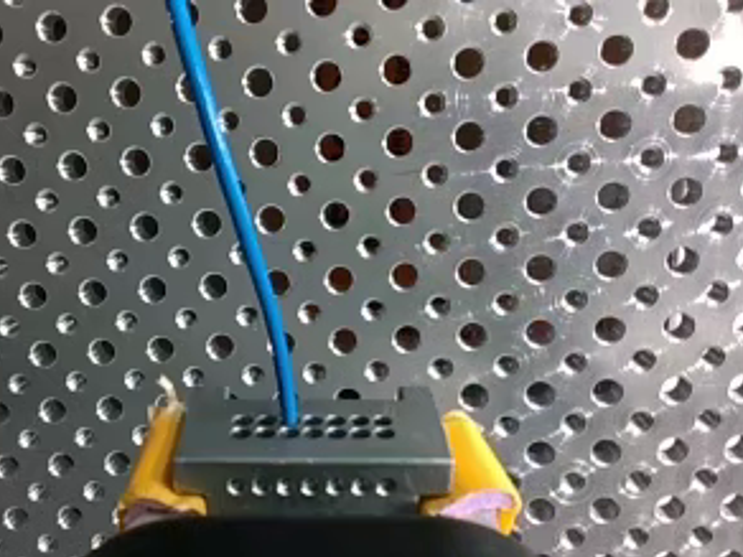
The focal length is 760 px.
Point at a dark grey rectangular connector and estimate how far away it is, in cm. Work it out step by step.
Location: (362, 459)
Endpoints: (176, 453), (448, 450)
Size in pixels = √((448 − 176)² + (453 − 450)²) = 272 px
Real size ≈ 4.0 cm
Depth = focal length × real size ÷ size in pixels = 760 × 4.0 ÷ 272 = 11.2 cm
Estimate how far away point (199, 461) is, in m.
0.113
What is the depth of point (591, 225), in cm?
22.6
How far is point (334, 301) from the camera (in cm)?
24.0
